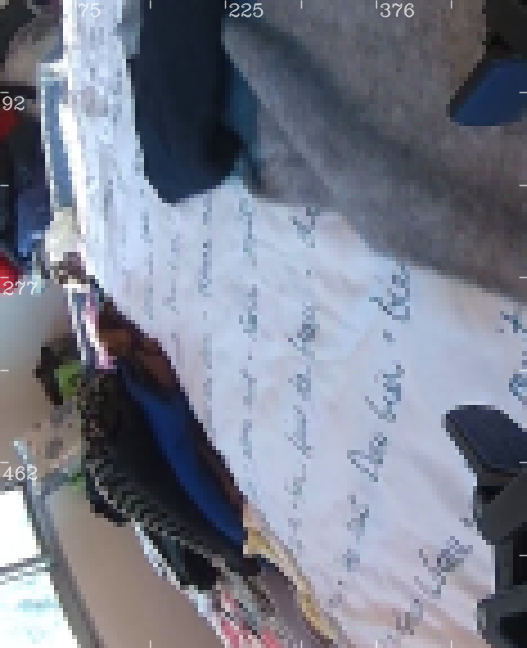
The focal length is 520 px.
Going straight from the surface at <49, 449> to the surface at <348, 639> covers 219 centimetres.
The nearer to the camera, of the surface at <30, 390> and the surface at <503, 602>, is the surface at <503, 602>.
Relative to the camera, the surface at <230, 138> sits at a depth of 28 centimetres.
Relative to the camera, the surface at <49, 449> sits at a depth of 226 centimetres.
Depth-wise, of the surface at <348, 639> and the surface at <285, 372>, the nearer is the surface at <285, 372>.
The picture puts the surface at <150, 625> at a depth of 182 centimetres.
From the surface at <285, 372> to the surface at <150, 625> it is 197 centimetres.
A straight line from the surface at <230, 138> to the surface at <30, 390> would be 299 centimetres long.
